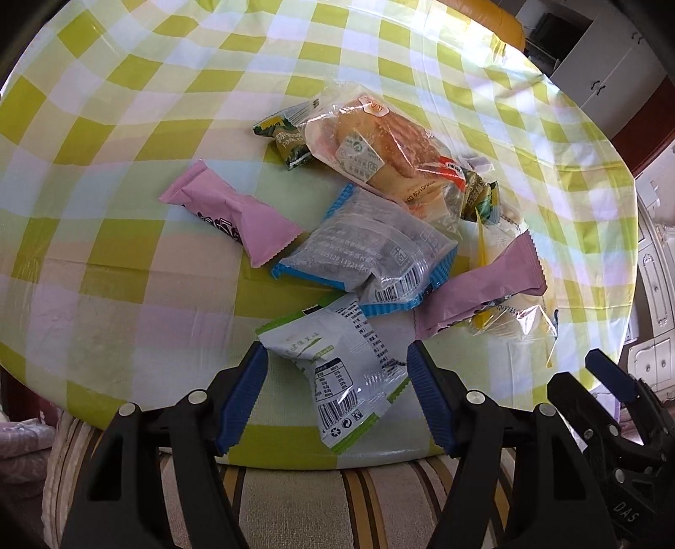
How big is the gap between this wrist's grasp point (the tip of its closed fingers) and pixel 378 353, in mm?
22

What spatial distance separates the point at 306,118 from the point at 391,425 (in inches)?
7.10

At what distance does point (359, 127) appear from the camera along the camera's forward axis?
0.13 m

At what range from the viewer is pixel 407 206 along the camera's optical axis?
16.9 cm

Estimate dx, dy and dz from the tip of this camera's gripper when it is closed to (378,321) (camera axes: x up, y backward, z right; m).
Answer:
(0.011, -0.018, 0.023)

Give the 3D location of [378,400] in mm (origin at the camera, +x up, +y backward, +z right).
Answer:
(-56, -112, 19)

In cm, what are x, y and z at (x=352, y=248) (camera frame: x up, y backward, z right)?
(1.5, -11.9, 0.6)

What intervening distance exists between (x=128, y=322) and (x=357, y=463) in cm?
14.8

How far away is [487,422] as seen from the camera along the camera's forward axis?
60 mm

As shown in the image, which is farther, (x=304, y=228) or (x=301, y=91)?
(x=301, y=91)

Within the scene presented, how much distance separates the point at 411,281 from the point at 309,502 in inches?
4.78

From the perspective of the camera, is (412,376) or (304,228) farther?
(304,228)

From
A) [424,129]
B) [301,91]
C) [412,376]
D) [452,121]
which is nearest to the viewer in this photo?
[412,376]

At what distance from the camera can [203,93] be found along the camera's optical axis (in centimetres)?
18.7

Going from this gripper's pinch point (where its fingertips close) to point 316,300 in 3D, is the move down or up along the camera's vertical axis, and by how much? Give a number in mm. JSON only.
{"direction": "up", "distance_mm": 24}

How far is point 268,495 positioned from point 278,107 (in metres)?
0.29

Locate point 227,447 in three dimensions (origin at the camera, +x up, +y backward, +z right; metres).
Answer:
(-0.049, -0.060, -0.033)

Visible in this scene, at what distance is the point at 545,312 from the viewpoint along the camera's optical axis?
13.4cm

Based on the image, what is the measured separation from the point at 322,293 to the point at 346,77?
28.2 centimetres

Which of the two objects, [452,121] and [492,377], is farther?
[452,121]

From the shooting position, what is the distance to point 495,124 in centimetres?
30.6

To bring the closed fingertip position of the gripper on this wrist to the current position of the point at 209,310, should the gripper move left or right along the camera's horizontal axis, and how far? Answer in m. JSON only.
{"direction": "left", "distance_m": 0.068}

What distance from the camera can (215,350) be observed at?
119 mm

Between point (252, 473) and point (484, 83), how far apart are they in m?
0.59

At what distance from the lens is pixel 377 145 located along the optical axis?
5.41 inches

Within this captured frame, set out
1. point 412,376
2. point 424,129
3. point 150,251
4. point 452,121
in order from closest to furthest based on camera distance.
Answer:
point 412,376
point 150,251
point 424,129
point 452,121

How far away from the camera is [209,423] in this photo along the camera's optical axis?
0.06 meters
